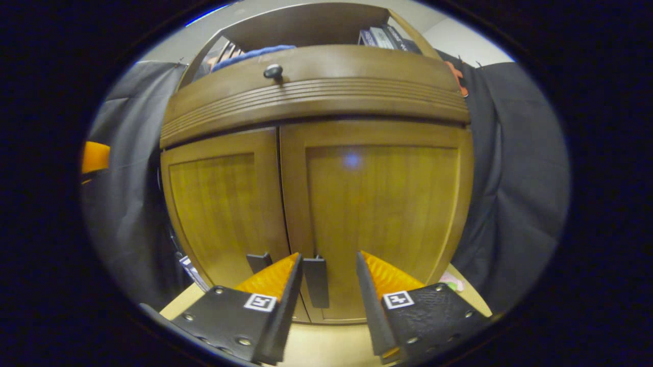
Q: What's the range from the camera to the spot at pixel (253, 152)? Reply in plain English.
A: 18.1 centimeters, roughly.
Q: distance camera the spot at pixel (457, 172)
Reply in plain English.
A: 17.0 centimeters.
Q: What is the distance between the camera and the spot at pixel (270, 298)? Reply in plain English.
A: Maybe 6.3 centimeters.
Q: Can you tell if the spot at pixel (434, 132) is more than 38 centimeters away from the camera? Write 1 for yes and 0 for no.
A: 0
Q: Which of the spot at pixel (396, 196) and the spot at pixel (343, 272) is at the front, depth-wise? Reply in plain English.
A: The spot at pixel (396, 196) is nearer.
Q: What's the distance to the spot at pixel (396, 184) from the camera position? Reply in plain English.
A: The depth is 18.2 centimeters.
